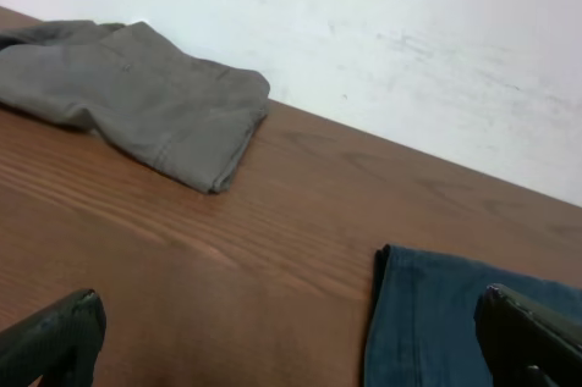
**Question:** Sideways distance, fingertips to the grey garment at (102, 77), in cm?
**Answer:** left: 20.4

**Question:** I'm the arm. In my wrist camera, how far is the navy cloth at (423, 352) above or below where I'm pointing, in cm?
**Answer:** down: 18.2

**Question:** remaining end effector advance to the grey garment at (102, 77), in cm? Just the number.
**Answer:** 35.5

**Question:** How far ahead of the fingertips, in the direction they point, is the navy cloth at (423, 352), in cm? Just the number.
**Answer:** 13.5

**Question:** For alignment with the navy cloth at (423, 352), would you move the gripper left or right?
**Answer:** right

